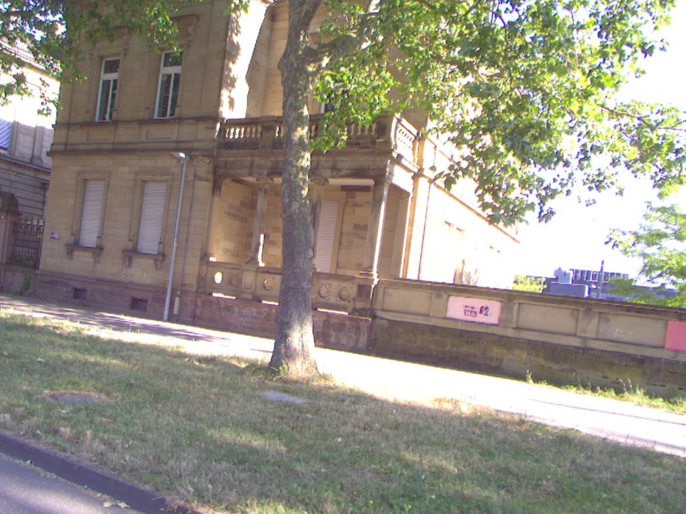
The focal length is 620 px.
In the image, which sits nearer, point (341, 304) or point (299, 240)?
point (299, 240)

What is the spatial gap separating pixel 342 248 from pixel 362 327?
3.21 metres

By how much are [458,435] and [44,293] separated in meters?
17.0

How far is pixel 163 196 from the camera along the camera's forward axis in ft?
58.7

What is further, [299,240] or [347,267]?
[347,267]

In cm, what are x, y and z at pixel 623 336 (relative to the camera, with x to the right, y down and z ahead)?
(537, 149, 1242)

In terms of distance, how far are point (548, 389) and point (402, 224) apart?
229 inches

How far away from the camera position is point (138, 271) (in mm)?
17823

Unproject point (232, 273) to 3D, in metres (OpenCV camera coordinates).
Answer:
(-3.00, 0.42, 16.46)

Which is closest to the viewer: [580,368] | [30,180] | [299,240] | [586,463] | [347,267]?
[586,463]

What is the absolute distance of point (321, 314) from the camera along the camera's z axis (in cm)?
1490

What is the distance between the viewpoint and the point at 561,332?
1289 cm

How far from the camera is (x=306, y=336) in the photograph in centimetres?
899

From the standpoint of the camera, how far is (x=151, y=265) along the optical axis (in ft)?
57.8

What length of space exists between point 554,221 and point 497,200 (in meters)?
3.17

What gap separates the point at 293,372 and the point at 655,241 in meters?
13.2

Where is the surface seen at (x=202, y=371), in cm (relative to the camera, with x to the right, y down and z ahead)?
(-209, 162, 896)

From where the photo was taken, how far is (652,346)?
12.2 metres

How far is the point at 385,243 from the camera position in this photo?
16.5 m

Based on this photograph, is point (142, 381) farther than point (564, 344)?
No

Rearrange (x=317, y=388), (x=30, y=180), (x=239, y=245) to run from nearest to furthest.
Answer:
(x=317, y=388), (x=239, y=245), (x=30, y=180)

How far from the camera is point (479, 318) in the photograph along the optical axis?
44.8ft

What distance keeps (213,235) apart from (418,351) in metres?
6.63
